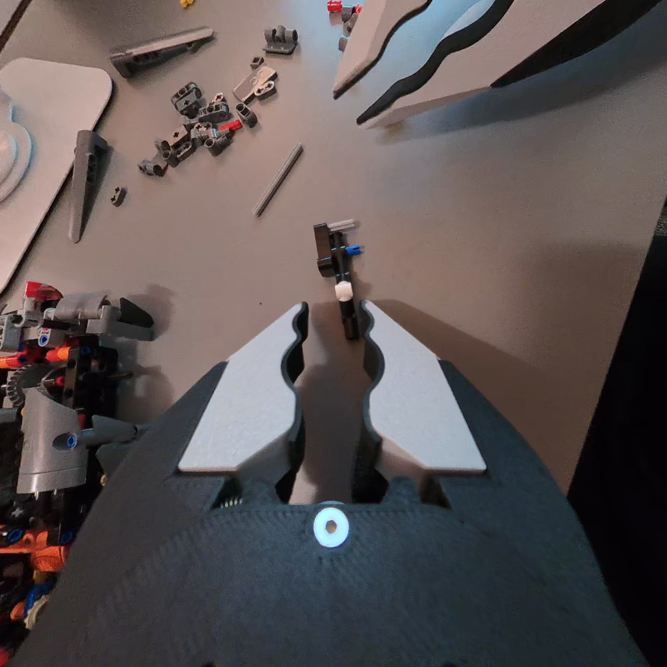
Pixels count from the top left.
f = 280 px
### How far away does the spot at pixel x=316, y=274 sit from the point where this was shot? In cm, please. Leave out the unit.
16.5

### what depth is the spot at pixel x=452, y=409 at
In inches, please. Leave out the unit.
3.0

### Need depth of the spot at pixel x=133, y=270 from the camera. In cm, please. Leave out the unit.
19.7

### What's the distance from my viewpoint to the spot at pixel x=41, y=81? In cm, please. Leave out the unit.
26.1

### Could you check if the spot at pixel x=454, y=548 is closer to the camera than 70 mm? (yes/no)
yes

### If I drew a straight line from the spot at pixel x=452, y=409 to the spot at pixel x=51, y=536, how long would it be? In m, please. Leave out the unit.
0.201

